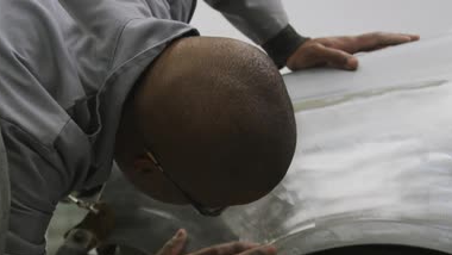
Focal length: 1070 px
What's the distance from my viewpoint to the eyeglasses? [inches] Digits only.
46.8
